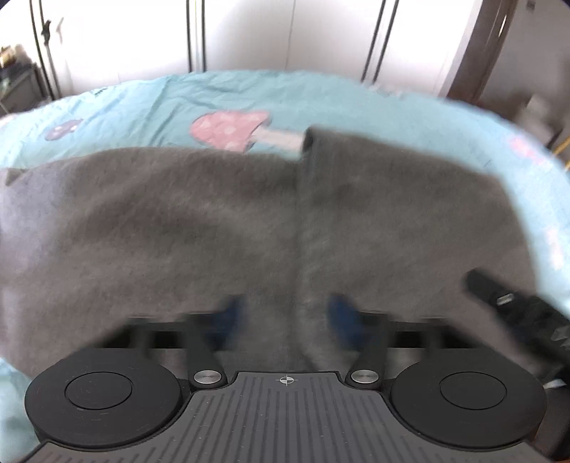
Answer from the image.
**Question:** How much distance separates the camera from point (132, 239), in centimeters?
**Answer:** 20.2

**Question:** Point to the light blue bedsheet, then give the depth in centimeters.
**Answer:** (150, 103), 33.8 cm

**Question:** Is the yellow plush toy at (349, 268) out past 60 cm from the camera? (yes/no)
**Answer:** no yellow plush toy in this image

